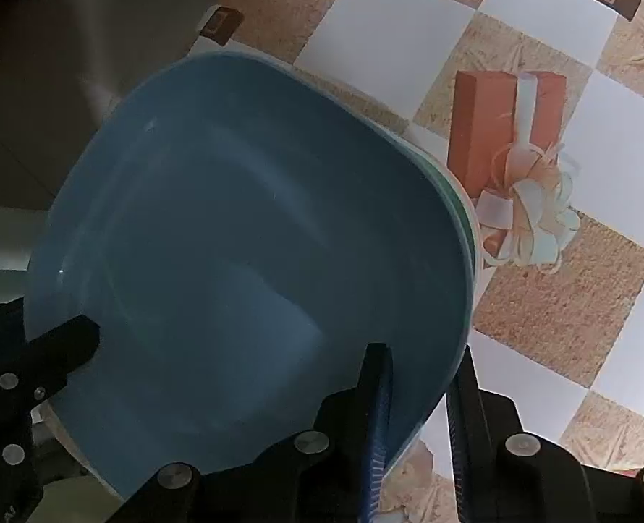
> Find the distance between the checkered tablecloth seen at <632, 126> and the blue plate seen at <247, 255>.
My estimate is 6.7 inches.
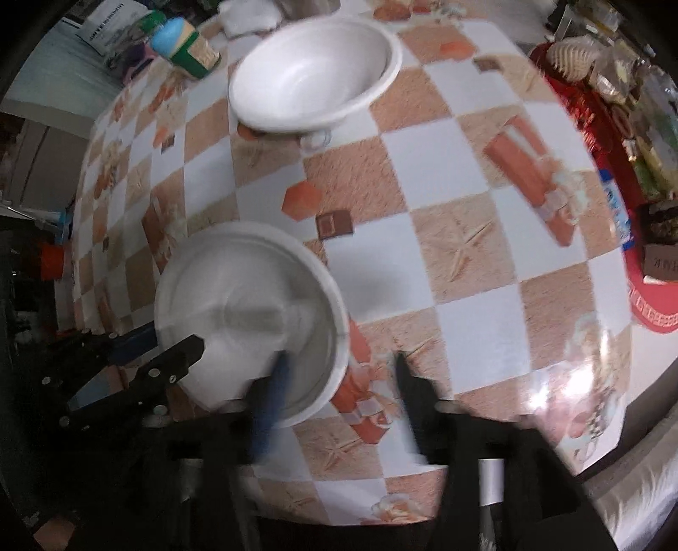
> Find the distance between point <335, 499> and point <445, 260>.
My estimate is 8.8 inches.
